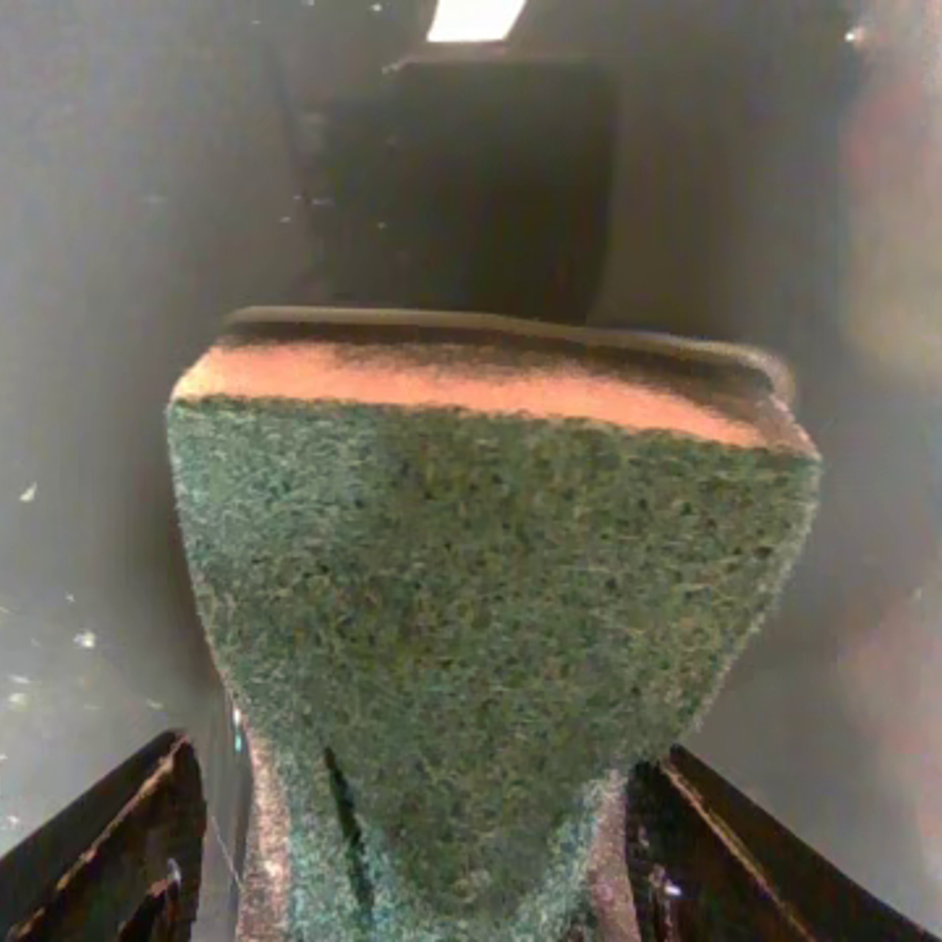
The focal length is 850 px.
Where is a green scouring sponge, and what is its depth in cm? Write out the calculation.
Pixel: (498, 498)
Endpoints: (205, 625), (754, 625)
Size in the image = 754 − 205 = 549 px
True size ≈ 5.0 cm
Distance from the camera = focal length × true size / size in the image = 850 × 5.0 / 549 = 7.7 cm
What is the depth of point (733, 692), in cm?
9.7
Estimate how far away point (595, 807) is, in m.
0.085
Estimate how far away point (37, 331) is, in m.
0.089
